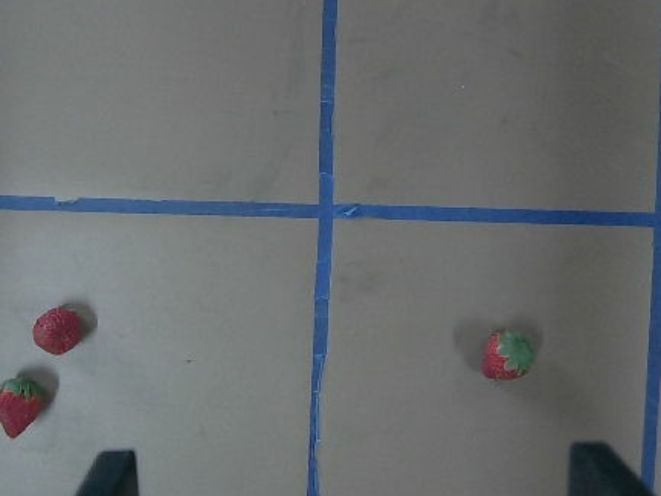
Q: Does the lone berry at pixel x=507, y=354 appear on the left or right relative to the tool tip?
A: right
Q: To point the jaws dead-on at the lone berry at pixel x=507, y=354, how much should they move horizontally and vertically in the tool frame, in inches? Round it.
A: 5 inches right and 3 inches down
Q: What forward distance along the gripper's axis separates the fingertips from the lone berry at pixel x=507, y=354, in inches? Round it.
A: 12 inches
